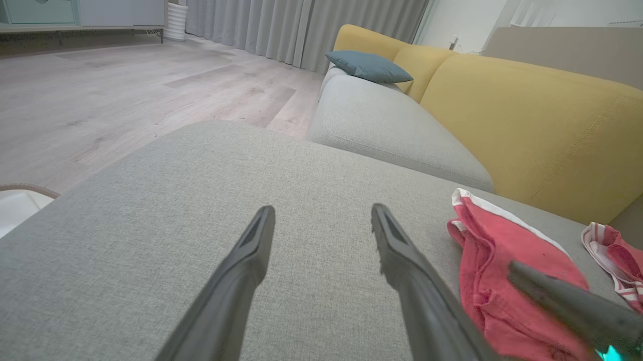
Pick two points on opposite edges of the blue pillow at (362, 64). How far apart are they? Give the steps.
Real size ≈ 66.6 cm
Endpoints: (326, 53), (412, 79)
Size in pixels = √((412 - 326)² + (79 - 53)²) = 90 px
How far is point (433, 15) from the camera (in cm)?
269.5
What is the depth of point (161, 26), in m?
2.387
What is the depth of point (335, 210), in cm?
30.1
